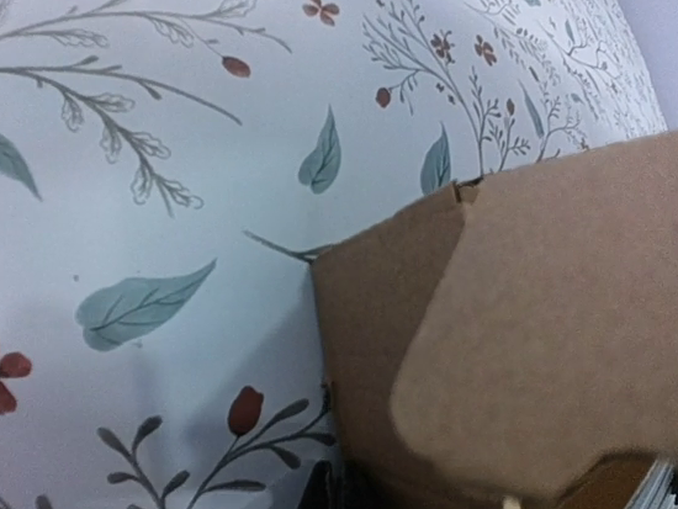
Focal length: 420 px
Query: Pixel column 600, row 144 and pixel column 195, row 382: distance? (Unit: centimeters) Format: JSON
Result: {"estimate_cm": 29.0}
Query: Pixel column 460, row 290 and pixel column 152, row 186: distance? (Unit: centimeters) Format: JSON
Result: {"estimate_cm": 6.6}
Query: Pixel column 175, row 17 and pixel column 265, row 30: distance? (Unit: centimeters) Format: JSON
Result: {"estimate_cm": 2.6}
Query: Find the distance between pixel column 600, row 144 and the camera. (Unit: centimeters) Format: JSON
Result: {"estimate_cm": 24.9}
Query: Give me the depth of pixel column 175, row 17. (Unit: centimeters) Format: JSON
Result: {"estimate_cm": 9.2}
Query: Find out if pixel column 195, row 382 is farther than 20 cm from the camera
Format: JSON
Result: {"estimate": false}
